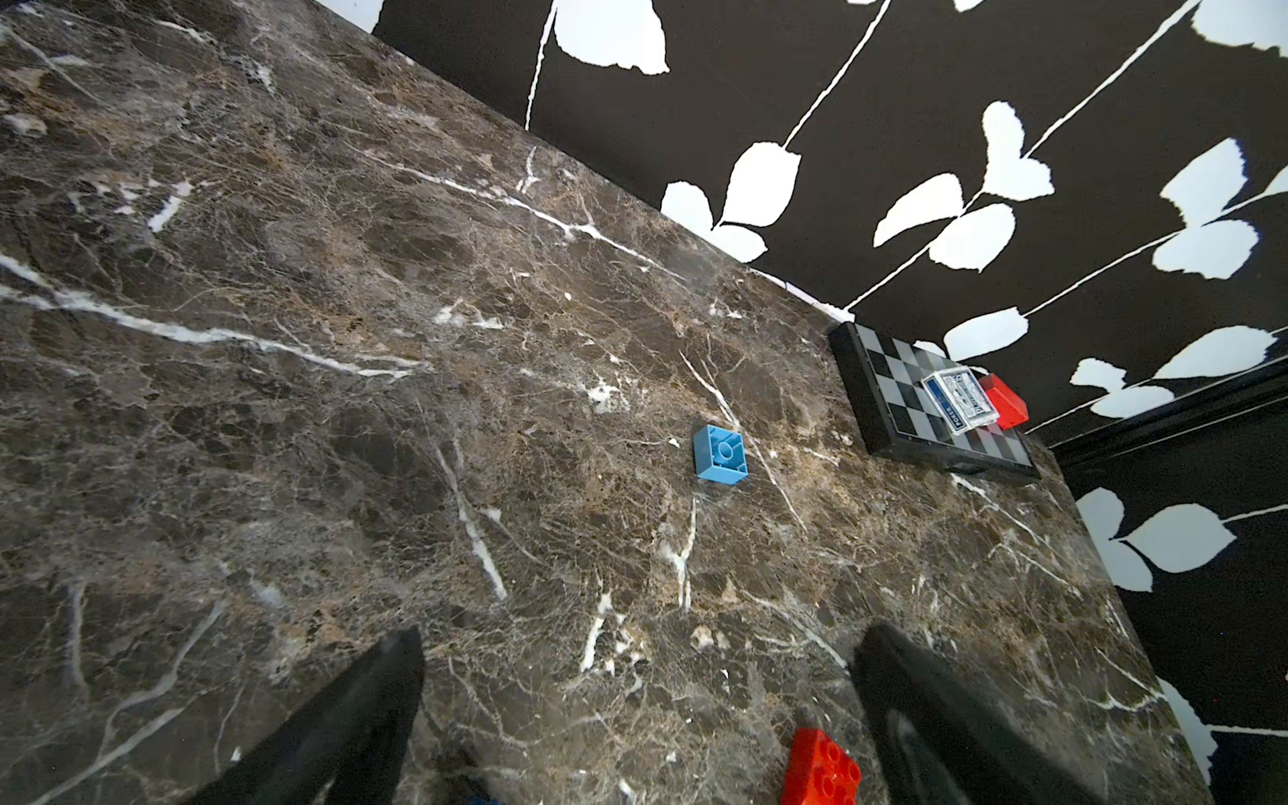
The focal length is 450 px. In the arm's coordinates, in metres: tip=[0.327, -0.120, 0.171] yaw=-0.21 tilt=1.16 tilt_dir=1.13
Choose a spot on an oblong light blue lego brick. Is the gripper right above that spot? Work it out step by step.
Oblong light blue lego brick: at (718, 445)
Where the gripper would land: (470, 698)
Error right in the image ≈ 0.141 m
Error up in the image ≈ 0.149 m
Image right, in the arm's axes = (cos(yaw), sin(yaw)) = (cos(-0.21), sin(-0.21)) = (0.978, -0.208)
Image up, in the arm's axes = (-sin(yaw), cos(yaw)) = (0.208, 0.978)
Move = error right * image right + error up * image up = 0.141 * (0.978, -0.208) + 0.149 * (0.208, 0.978) = (0.169, 0.116) m
New position = tip + move = (0.327, -0.120) + (0.169, 0.116) = (0.496, -0.004) m
Length of the move = sqrt(0.169^2 + 0.116^2) = 0.205 m
Lined up (within 0.02 m)? 0.205 >= 0.02, so no
